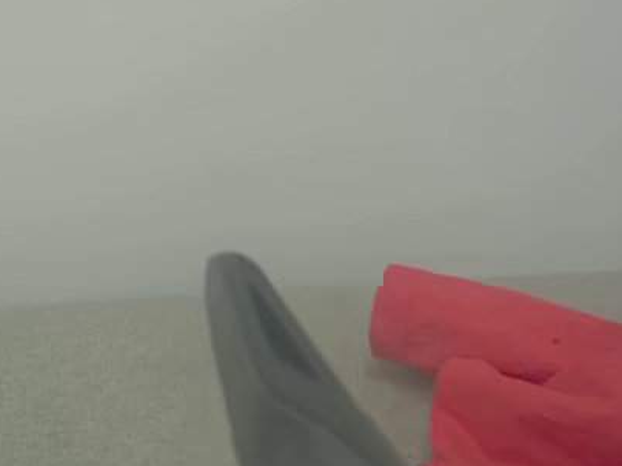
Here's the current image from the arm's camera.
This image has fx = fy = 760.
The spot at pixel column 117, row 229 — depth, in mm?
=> Depth: 632 millimeters.
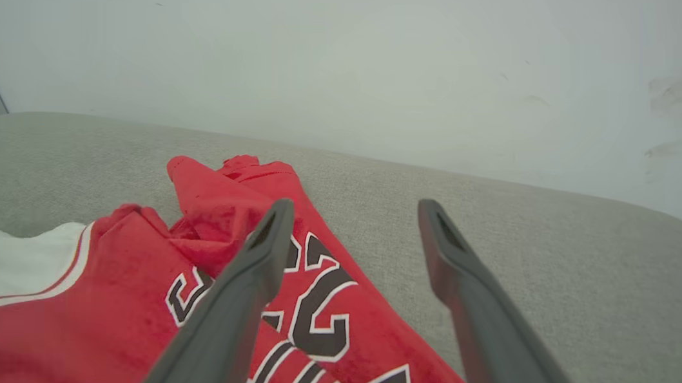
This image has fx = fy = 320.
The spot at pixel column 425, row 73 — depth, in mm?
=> Depth: 500 millimeters.
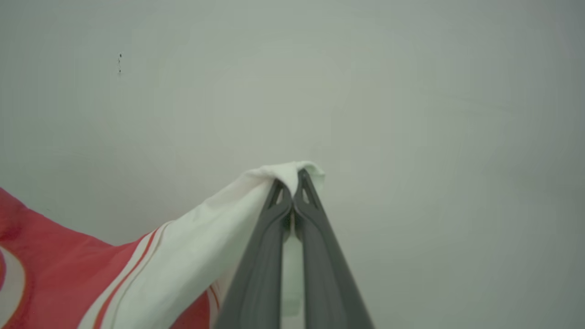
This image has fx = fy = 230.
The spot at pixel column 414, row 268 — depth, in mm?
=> Depth: 360 millimeters.
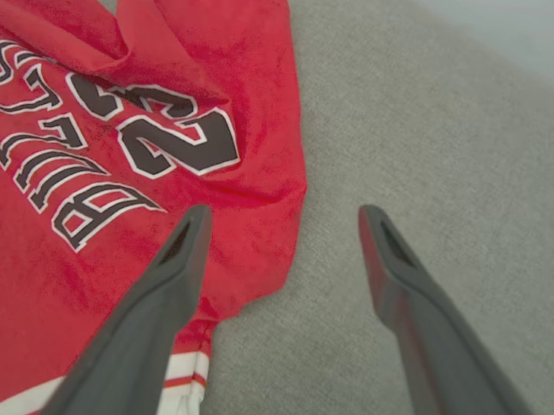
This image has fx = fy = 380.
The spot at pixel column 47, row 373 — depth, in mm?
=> Depth: 186 millimeters.
